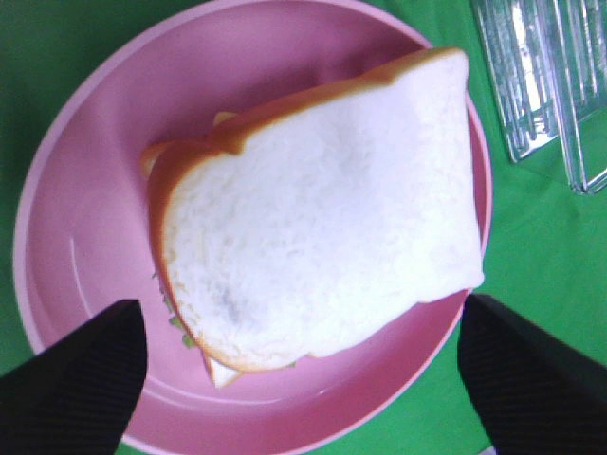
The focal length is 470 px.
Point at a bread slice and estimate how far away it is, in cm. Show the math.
Location: (319, 215)
Opposite edges: (160, 275), (471, 170)
Size in pixels = √((471 − 160)² + (275 − 170)²) = 328 px
Real size ≈ 12.4 cm
Depth = focal length × real size / size in pixels = 470 × 12.4 / 328 = 17.8 cm
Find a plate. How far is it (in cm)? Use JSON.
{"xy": [226, 54], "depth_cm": 18.2}
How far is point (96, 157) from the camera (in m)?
0.17
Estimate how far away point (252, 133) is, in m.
0.15
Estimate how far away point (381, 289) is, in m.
0.19
